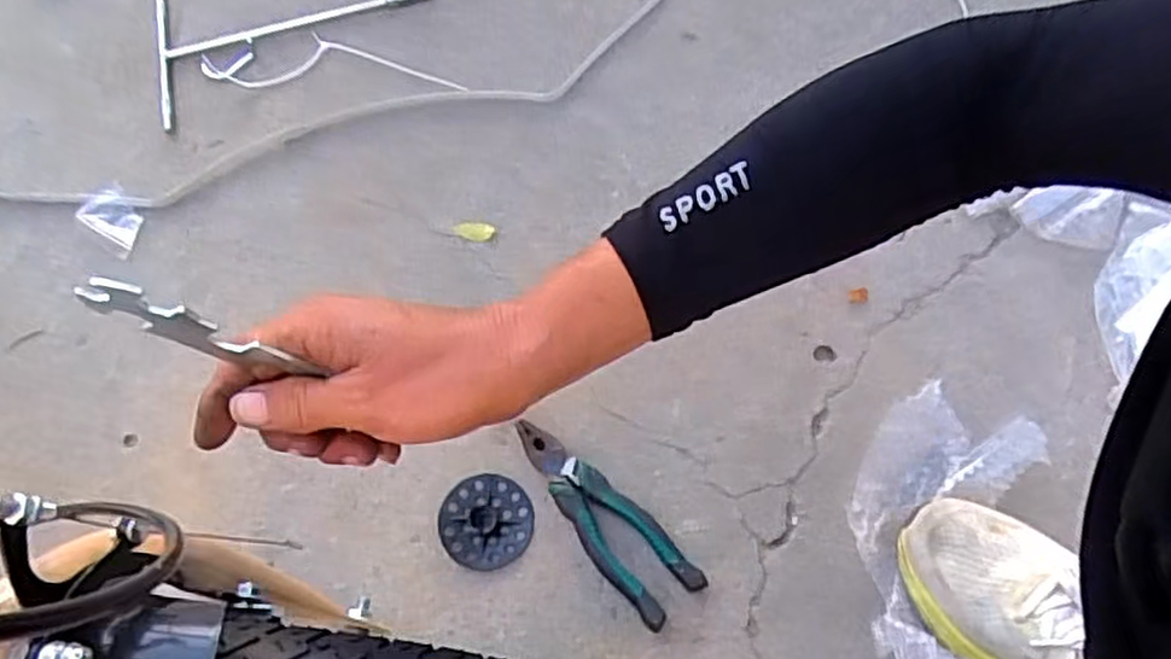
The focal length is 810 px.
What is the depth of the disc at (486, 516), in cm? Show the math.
Opposite edges: (486, 473), (486, 572)
Actual size parallel to the image plane ≈ 8.0 cm
Apparent size = 572 − 473 = 99 px
Depth = focal length × actual size ÷ apparent size = 810 × 8.0 ÷ 99 = 65.5 cm
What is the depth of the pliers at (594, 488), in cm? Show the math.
Opposite edges: (537, 427), (687, 589)
Actual size parallel to the image plane ≈ 17.6 cm
Apparent size = √((687 − 537)² + (589 − 427)²) = 221 px
Depth = focal length × actual size ÷ apparent size = 810 × 17.6 ÷ 221 = 64.5 cm
